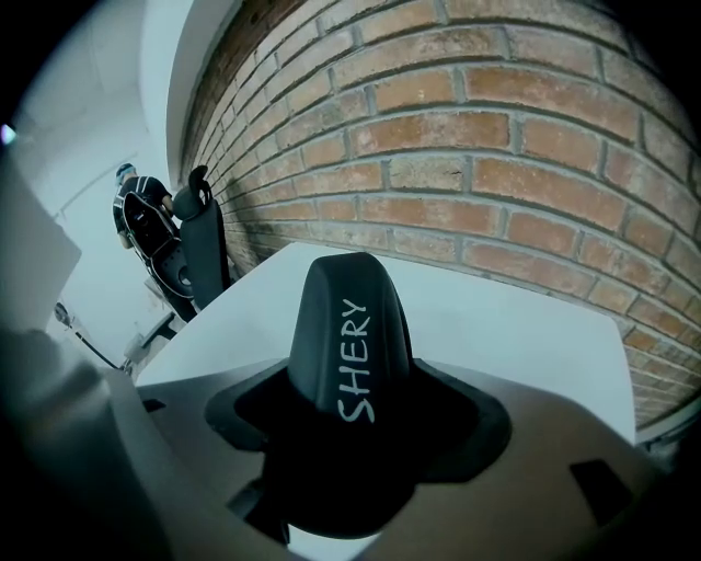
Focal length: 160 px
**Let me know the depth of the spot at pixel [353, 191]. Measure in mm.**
The spot at pixel [353, 191] has a depth from the camera of 291 mm.

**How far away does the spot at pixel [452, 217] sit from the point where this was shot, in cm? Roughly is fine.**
The range from the camera to the spot at pixel [452, 217] is 22 cm.

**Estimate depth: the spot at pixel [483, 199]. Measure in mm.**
In camera coordinates, the spot at pixel [483, 199] has a depth of 177 mm.

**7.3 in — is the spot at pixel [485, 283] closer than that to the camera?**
no

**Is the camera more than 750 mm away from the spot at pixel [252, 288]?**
no

